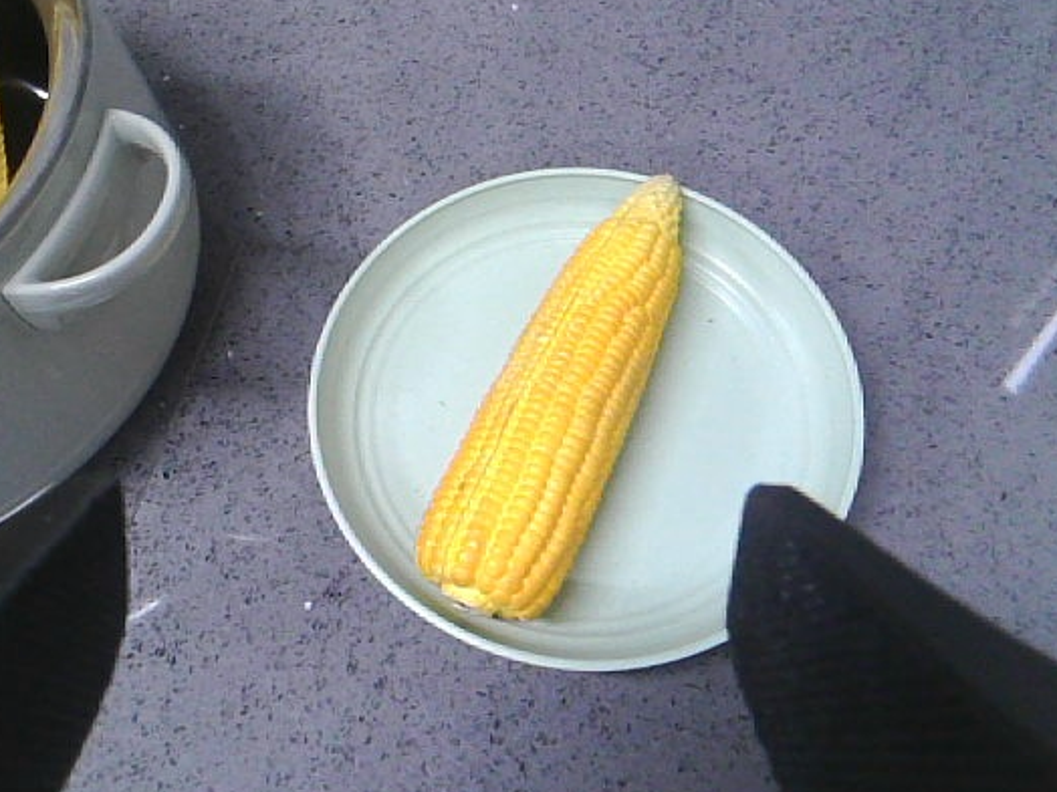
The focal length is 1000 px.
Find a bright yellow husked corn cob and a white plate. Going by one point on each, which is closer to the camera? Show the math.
Bright yellow husked corn cob: at (521, 488), depth ≈ 32.7 cm
White plate: at (753, 398), depth ≈ 37.4 cm
Compare the depths: 32.7 < 37.4
Answer: bright yellow husked corn cob
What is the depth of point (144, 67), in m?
0.506
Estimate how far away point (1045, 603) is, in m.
0.343
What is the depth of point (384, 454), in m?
0.379
